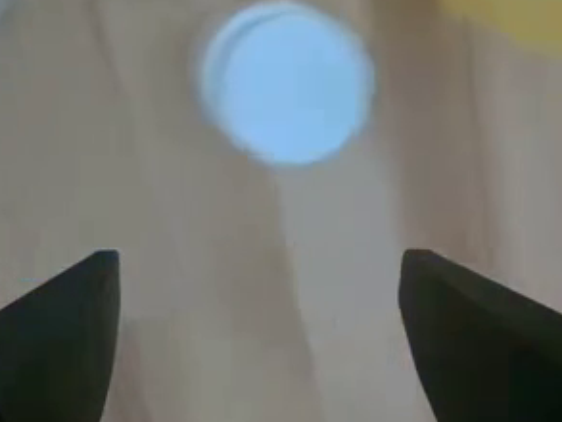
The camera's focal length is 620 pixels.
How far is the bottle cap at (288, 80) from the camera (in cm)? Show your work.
Physical size ≈ 3.5 cm
Endpoints: (247, 148), (328, 16)
Apparent size = √((328 - 247)² + (148 - 16)²) = 155 px
Distance = focal length · physical size / apparent size = 620 · 3.5 / 155 = 14.0 cm
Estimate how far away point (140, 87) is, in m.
0.21
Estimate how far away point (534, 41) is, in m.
0.16
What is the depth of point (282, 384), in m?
0.24
